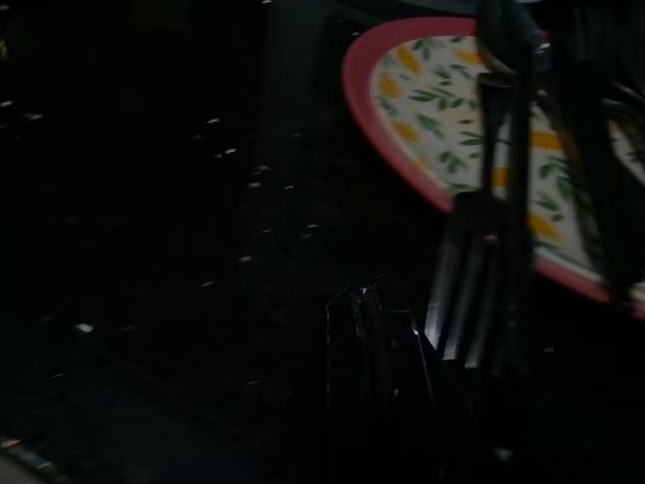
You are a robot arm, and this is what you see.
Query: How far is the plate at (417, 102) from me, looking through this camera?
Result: 20.5 centimeters.
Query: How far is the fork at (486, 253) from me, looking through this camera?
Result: 11.6 centimeters.
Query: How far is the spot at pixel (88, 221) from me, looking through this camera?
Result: 14.2 centimeters.
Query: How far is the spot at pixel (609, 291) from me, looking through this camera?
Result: 14.5 centimeters.
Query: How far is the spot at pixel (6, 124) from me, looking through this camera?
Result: 16.4 centimeters.
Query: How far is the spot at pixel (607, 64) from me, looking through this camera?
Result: 23.7 centimeters.
